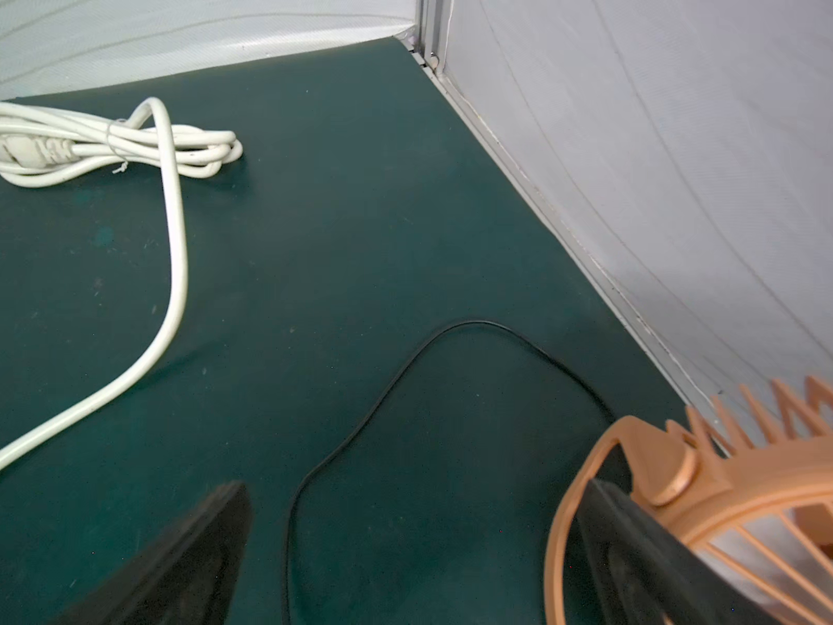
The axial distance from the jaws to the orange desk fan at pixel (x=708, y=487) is 0.011 meters.
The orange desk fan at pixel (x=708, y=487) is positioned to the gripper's right.
